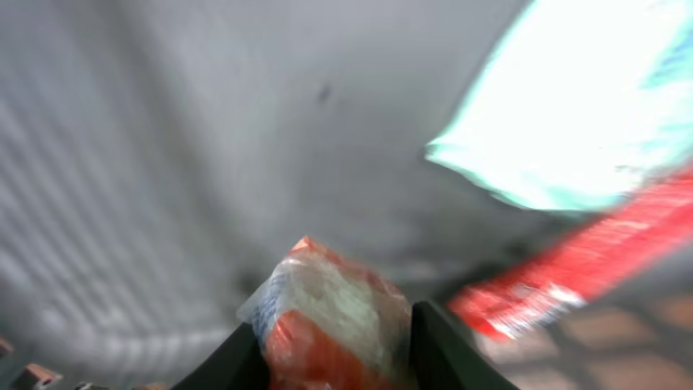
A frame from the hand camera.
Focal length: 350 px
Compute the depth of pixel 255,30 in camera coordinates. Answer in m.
0.12 m
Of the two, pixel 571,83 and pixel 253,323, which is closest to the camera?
pixel 253,323
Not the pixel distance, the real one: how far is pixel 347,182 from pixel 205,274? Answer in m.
0.08 m
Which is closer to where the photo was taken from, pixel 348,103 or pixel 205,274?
pixel 348,103
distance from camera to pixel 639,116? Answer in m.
0.12 m
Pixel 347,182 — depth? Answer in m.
0.14 m
